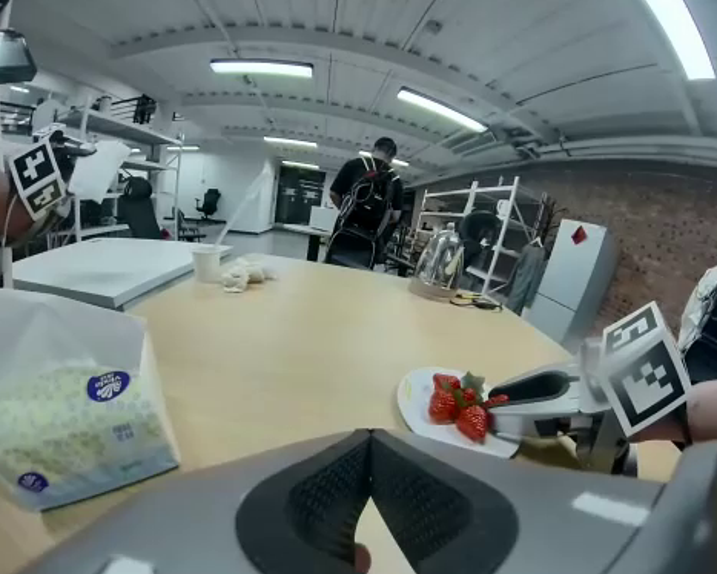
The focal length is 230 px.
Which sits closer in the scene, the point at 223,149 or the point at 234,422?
the point at 234,422

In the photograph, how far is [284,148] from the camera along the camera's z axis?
5.275 metres

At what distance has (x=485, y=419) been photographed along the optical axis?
7.60 inches

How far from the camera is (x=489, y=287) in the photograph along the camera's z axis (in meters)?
3.309

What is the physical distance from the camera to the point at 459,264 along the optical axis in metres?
0.682

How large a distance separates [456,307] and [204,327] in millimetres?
631

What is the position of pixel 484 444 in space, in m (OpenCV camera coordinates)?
(0.126, 0.154, 0.180)

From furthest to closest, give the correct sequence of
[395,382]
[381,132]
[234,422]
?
[381,132], [395,382], [234,422]

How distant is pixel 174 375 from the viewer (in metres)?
0.205

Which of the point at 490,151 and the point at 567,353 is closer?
the point at 567,353

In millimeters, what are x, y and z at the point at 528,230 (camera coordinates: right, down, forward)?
(2347, -846, 2784)

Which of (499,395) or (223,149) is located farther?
(223,149)

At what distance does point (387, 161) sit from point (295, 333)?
5.367ft

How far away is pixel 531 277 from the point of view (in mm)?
2288

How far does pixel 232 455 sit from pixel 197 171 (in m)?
7.390

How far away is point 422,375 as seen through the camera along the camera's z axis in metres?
0.277

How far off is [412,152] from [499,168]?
7.113 feet

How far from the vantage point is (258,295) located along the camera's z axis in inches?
18.23

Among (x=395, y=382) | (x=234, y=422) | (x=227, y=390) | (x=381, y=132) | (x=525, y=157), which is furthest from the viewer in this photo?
(x=381, y=132)

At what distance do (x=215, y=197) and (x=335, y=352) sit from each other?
6.750 meters

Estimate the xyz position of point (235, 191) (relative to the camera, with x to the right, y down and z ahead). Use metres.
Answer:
(-3.146, -2.543, 5.517)

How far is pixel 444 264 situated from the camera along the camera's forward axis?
65.3 centimetres

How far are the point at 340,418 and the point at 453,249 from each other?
23.96 inches
